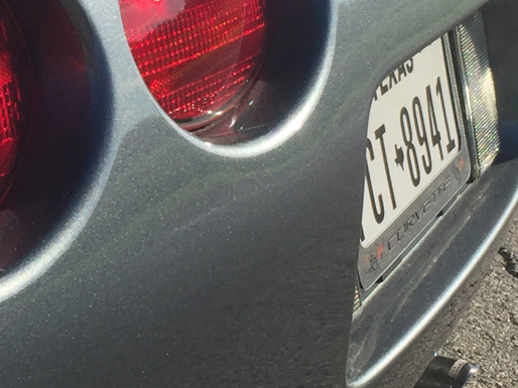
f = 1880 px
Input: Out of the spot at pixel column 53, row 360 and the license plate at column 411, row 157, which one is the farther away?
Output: Of the spot at pixel column 53, row 360 and the license plate at column 411, row 157, the more distant from the viewpoint is the license plate at column 411, row 157.
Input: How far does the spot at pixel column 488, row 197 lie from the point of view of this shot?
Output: From the lens, the spot at pixel column 488, row 197 is about 166.8 centimetres away.
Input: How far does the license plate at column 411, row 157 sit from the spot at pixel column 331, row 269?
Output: Taking depth into account, the spot at pixel column 331, row 269 and the license plate at column 411, row 157 are 25.8 centimetres apart.
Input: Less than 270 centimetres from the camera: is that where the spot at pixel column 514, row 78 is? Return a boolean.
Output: true
